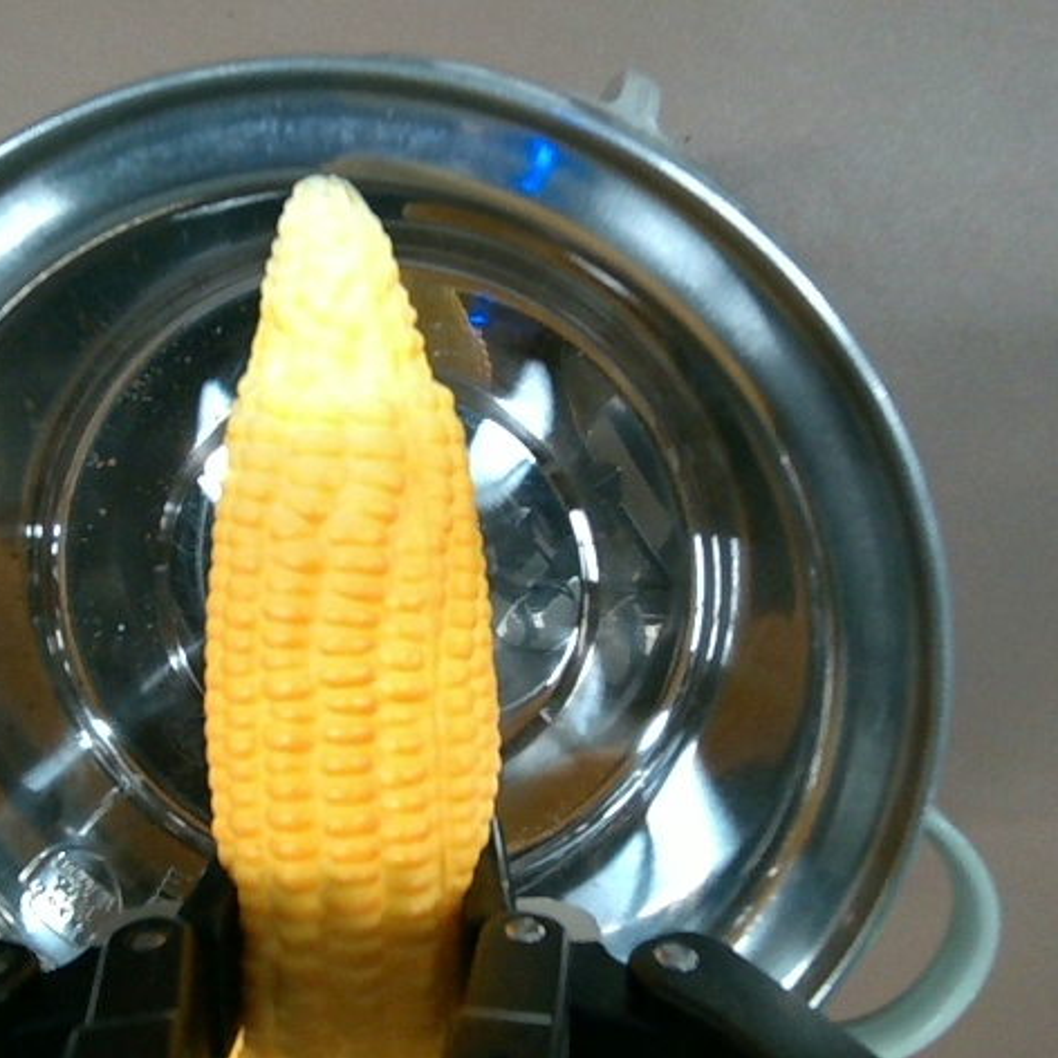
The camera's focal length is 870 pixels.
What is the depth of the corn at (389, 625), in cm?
13.3
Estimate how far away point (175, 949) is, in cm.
11.3
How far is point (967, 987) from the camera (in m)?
0.19
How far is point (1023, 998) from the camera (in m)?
0.32
